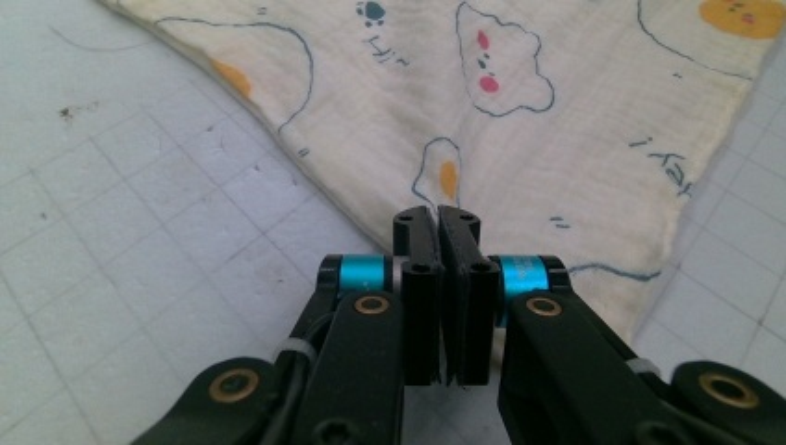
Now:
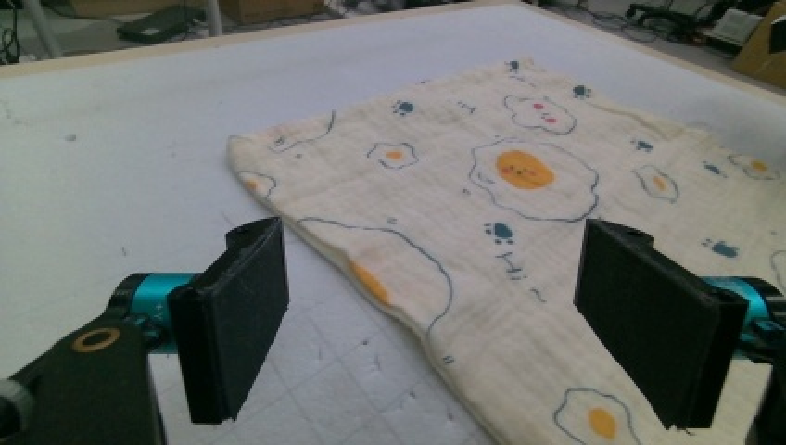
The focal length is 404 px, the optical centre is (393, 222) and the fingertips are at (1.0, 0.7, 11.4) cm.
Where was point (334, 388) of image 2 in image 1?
[173, 171]
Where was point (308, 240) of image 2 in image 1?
[169, 42]
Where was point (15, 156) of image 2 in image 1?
out of view
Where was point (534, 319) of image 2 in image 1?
[404, 101]
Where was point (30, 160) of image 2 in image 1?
out of view
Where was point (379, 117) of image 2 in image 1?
out of view
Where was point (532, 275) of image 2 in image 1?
[401, 56]
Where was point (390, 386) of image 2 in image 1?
[233, 163]
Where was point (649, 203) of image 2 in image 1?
out of view
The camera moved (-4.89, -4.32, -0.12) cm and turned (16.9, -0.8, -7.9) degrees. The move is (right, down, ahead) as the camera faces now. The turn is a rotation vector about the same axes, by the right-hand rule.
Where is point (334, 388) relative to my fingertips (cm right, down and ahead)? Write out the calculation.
Same point in image 1: (173, 171)
Lens distortion: small
Without the rotation = (173, 171) rotated by (-16.9, 0.8, 7.9) degrees = (182, 261)
Parallax in x = 182 - 334 = -152 px
Pixels from centre = 182 - 393 = -211 px
Depth = (focal length * move right - pixels from centre * move ahead) / parallax = (404 * (-4.89) - (-211) * (-0.12)) / (-152) = (-1975.56 - 25.32) / (-152) = -2000.88 / (-152) = 13.2 cm
Right of the camera = (x - centre x) * depth / focal length = (334 - 393) * 13.2 / 404 = -1.9 cm
Down from the camera = (y - centre y) * depth / focal length = (388 - 222) * 13.2 / 404 = 5.4 cm
From the fingertips = (right, down, depth) - fingertips = (-1.9, 5.4, 13.2) - (1.0, 0.7, 11.4) = (-2.9, 4.7, 1.8) cm
Would the fingertips close on that exact spot? no
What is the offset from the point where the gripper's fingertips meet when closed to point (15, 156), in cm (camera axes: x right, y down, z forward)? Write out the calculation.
Same point in image 1: out of view, so can't triangulate
Estimated depth ≈ 20.7 cm
Right of the camera ≈ -19.6 cm
Down from the camera ≈ -3.4 cm
From the fingertips = (right, down, depth) - fingertips = (-19.6, -3.4, 20.7) - (1.0, 0.7, 11.4) = (-20.6, -4.1, 9.3) cm
Would the fingertips close on that exact spot? no
